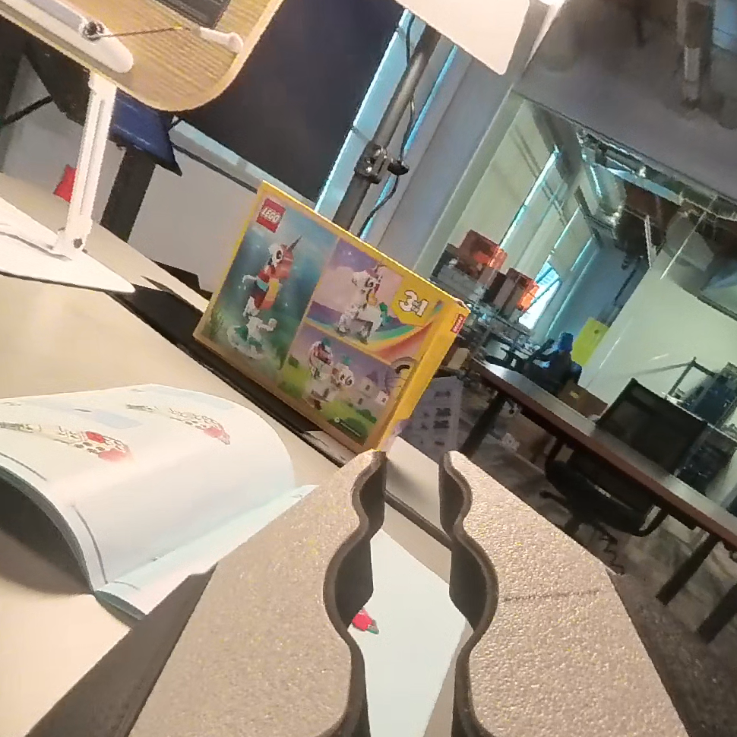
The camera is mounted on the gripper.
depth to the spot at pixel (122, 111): 1721 mm
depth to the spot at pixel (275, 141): 2268 mm
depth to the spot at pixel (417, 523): 423 mm
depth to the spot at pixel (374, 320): 498 mm
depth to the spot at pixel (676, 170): 4885 mm
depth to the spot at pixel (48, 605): 193 mm
